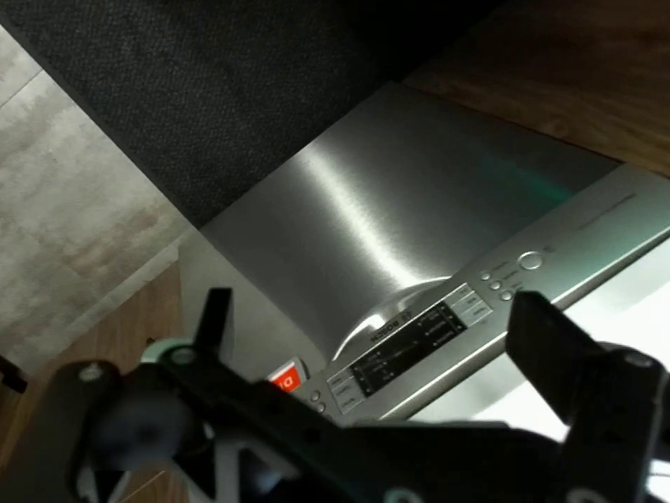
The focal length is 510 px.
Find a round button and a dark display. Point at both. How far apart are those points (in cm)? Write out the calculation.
Round button: pixel (529, 260), depth: about 50.5 cm
Dark display: pixel (435, 328), depth: about 51.4 cm
Offset across the image: about 11.2 cm
Depth offset = 51.4 - 50.5 = 0.9 cm
Total distance = sqrt(offset across the image^2 + depth offset^2) = sqrt(11.2^2 + 0.9^2) = 11.2 cm
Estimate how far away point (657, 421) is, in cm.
8.9
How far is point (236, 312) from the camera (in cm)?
79.4
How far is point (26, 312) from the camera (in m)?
1.243
